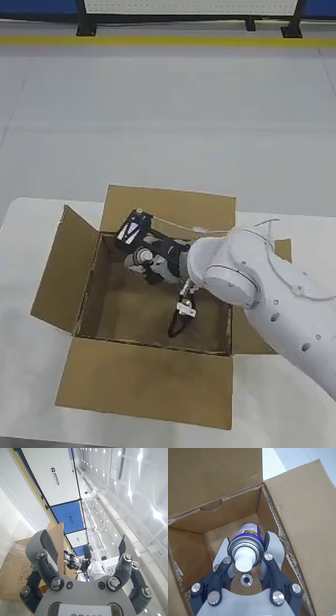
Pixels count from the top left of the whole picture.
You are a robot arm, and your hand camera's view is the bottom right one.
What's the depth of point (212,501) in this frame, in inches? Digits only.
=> 7
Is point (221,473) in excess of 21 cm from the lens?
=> no
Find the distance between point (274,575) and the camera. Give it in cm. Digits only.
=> 7
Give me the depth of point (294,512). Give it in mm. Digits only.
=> 175
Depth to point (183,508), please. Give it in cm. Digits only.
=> 17
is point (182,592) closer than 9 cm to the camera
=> no
